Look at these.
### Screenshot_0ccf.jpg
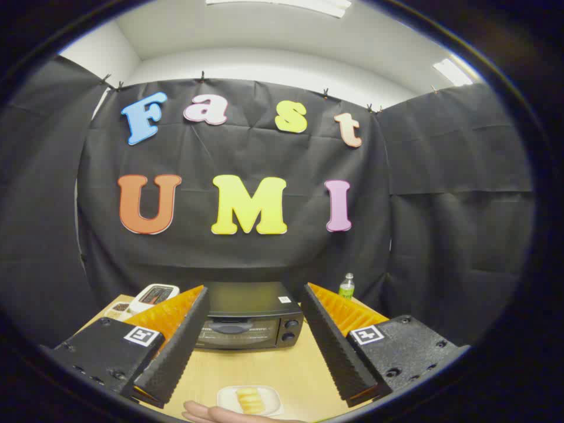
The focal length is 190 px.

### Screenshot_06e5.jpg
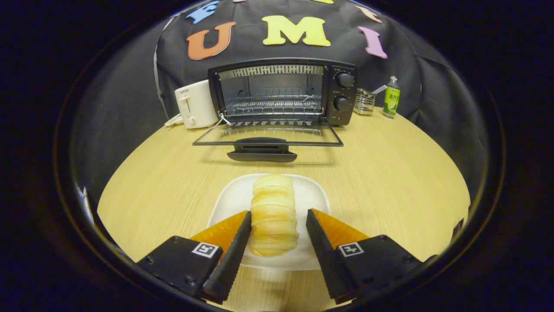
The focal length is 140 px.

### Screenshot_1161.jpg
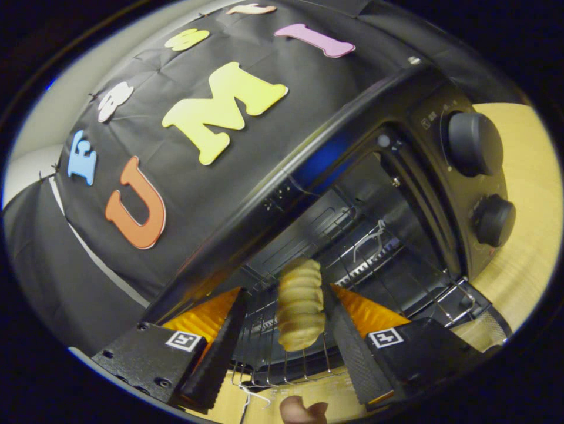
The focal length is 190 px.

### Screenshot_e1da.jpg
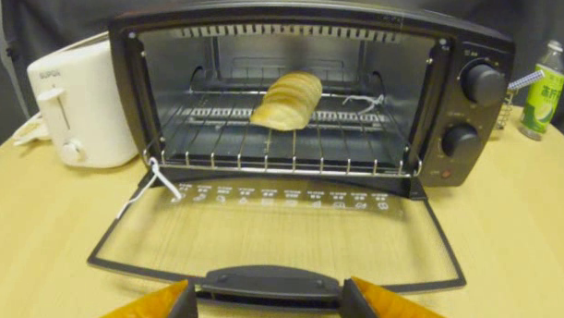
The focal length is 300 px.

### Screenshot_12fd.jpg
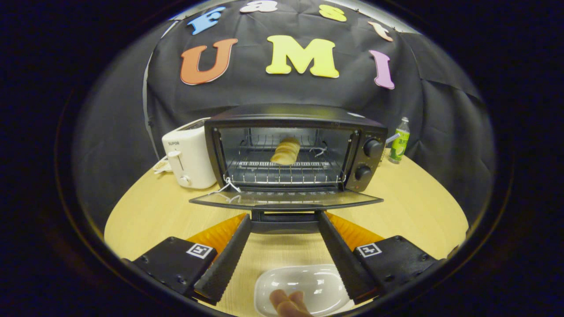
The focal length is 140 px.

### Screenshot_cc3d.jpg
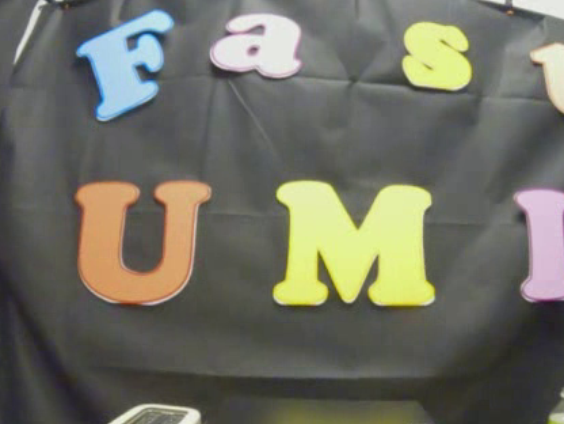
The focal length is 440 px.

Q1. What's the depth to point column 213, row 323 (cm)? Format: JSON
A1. {"result_cm": 88}

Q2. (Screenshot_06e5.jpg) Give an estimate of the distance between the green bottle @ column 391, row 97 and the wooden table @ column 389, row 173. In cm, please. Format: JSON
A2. {"result_cm": 40}

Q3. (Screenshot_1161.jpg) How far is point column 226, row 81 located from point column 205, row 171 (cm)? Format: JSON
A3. {"result_cm": 35}

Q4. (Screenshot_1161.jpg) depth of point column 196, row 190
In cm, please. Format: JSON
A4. {"result_cm": 51}

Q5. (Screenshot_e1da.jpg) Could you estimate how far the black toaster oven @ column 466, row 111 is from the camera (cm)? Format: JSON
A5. {"result_cm": 21}

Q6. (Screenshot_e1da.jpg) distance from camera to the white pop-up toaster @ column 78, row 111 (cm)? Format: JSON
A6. {"result_cm": 24}

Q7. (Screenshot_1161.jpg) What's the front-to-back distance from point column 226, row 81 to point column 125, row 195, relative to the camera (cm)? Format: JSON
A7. {"result_cm": 8}

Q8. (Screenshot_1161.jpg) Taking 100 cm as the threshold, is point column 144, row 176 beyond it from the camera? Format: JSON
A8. {"result": false}

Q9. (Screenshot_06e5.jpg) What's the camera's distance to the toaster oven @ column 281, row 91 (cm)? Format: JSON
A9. {"result_cm": 43}

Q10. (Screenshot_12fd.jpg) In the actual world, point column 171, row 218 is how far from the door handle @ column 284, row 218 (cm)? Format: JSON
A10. {"result_cm": 25}

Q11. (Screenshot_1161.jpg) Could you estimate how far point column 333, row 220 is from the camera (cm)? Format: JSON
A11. {"result_cm": 27}

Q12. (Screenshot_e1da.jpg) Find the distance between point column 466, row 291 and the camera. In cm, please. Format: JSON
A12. {"result_cm": 18}

